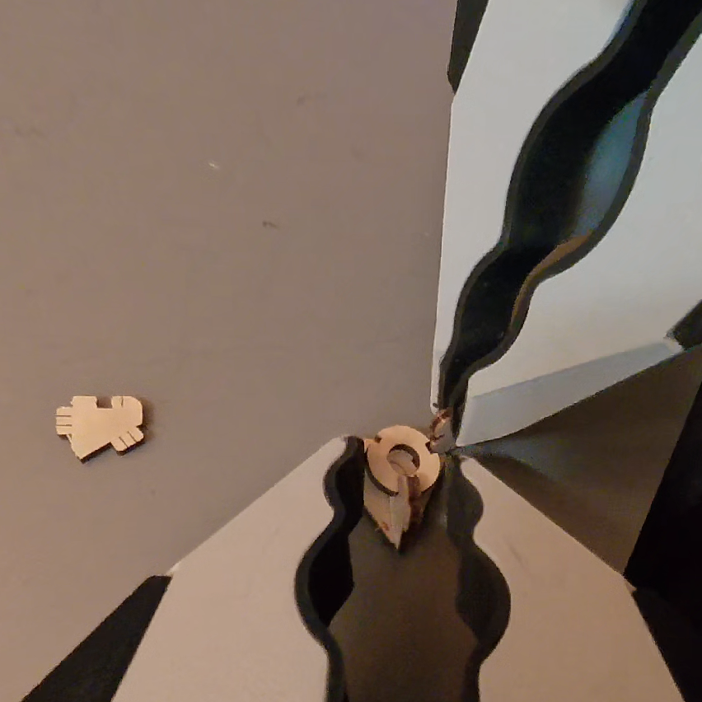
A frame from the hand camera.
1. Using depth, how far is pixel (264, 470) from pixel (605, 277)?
Roughly 8.6 cm
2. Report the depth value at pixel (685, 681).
Roughly 6.8 cm
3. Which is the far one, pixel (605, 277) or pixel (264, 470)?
Pixel (264, 470)
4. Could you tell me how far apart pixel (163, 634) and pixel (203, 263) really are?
Roughly 11.1 cm
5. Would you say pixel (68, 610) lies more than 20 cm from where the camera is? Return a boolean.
False
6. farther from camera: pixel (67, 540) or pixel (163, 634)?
Pixel (67, 540)
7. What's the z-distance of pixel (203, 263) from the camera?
Roughly 17.9 cm
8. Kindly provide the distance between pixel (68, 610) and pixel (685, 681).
Roughly 11.3 cm
